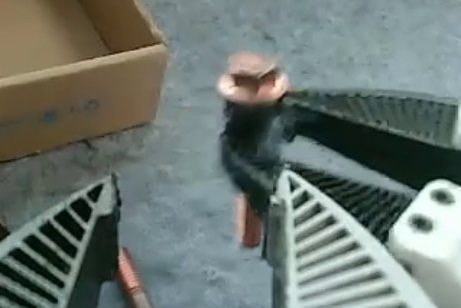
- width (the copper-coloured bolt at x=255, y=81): 1.9cm
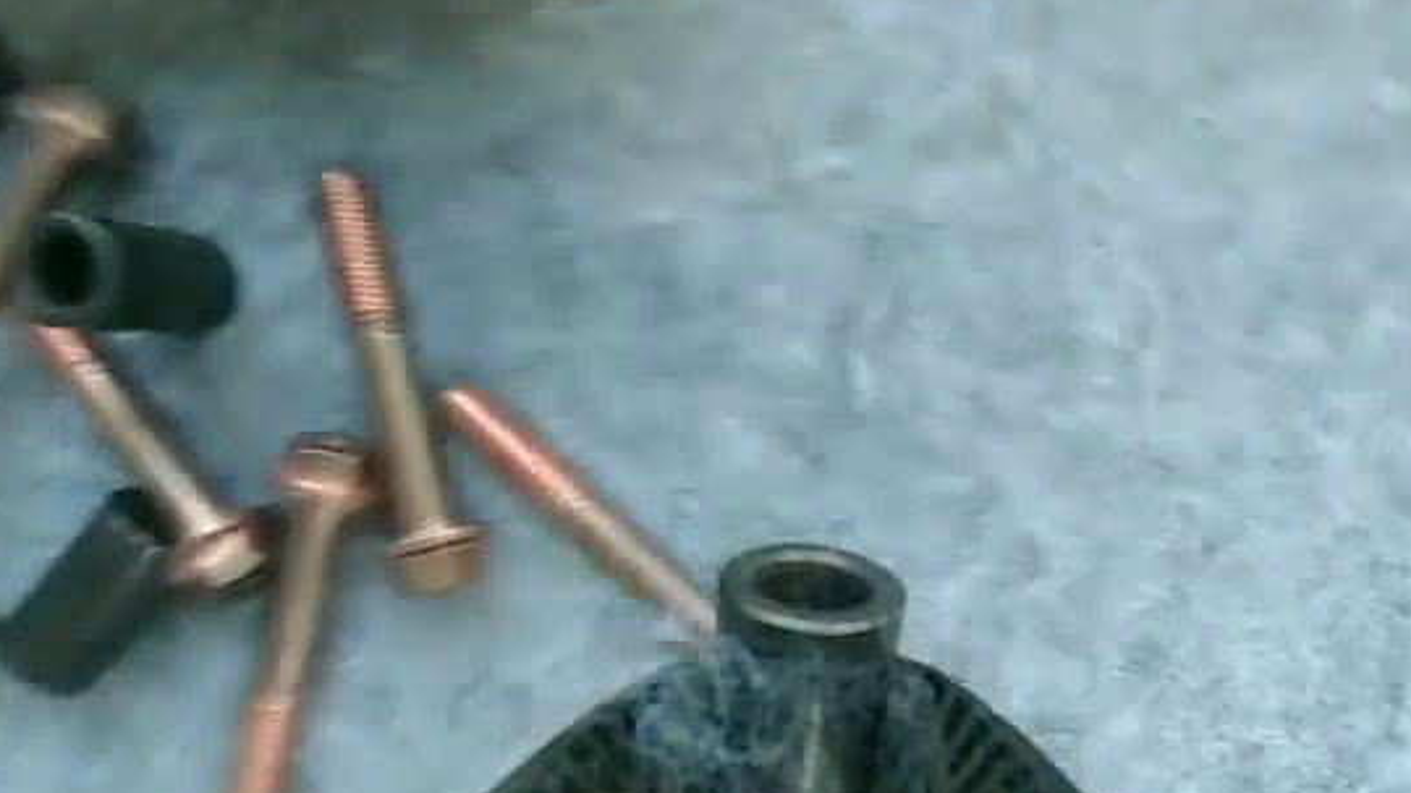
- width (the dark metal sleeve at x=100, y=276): 1.6cm
